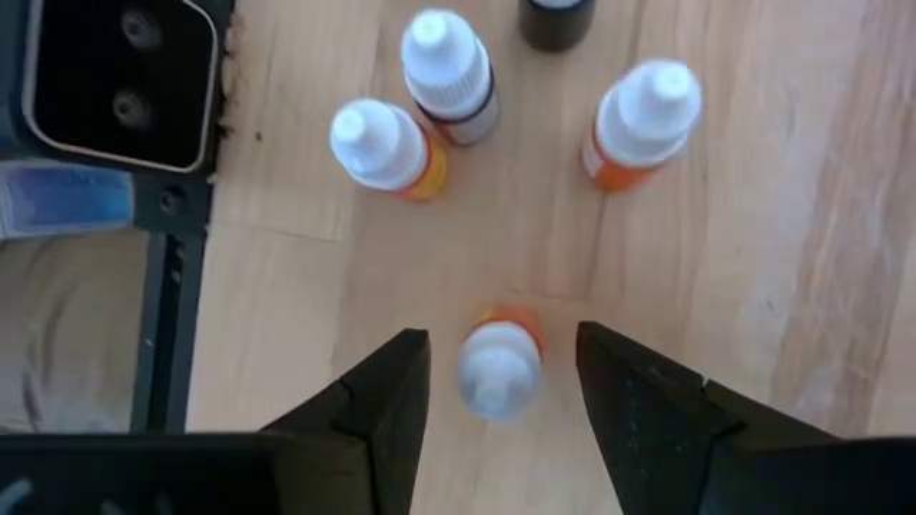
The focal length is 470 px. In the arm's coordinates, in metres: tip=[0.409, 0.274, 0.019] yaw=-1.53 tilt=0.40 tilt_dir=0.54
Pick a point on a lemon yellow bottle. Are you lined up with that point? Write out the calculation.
Lemon yellow bottle: at (497, 366)
Where the gripper would land: (505, 338)
Gap right in the image ≈ 0.000 m
Gap up in the image ≈ -0.002 m
Image right, in the arm's axes = (cos(yaw), sin(yaw)) = (cos(-1.53), sin(-1.53)) = (0.041, -0.999)
Image up, in the arm's axes = (-sin(yaw), cos(yaw)) = (0.999, 0.041)
Move = gap right × image right + gap up × image up = 0.000 × (0.041, -0.999) + (-0.002) × (0.999, 0.041) = (-0.002, 0.000) m
New position = tip + move = (0.409, 0.274) + (-0.002, 0.000) = (0.407, 0.274) m
Distance to move = √((-0.002)² + 0.000²) = 0.002 m
Lined up (within 0.02 m)? 0.002 < 0.02, so yes
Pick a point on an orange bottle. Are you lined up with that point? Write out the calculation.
Orange bottle: at (644, 115)
Where the gripper would land: (505, 338)
Gap right in the image ≈ 0.026 m
Gap up in the image ≈ 0.043 m
Image right, in the arm's axes = (cos(yaw), sin(yaw)) = (cos(-1.53), sin(-1.53)) = (0.041, -0.999)
Image up, in the arm's axes = (-sin(yaw), cos(yaw)) = (0.999, 0.041)
Move = gap right × image right + gap up × image up = 0.026 × (0.041, -0.999) + 0.043 × (0.999, 0.041) = (0.044, -0.024) m
New position = tip + move = (0.409, 0.274) + (0.044, -0.024) = (0.453, 0.250) m
Distance to move = √(0.044² + (-0.024)²) = 0.050 m
Lined up (within 0.02 m)? 0.050 ≥ 0.02, so no
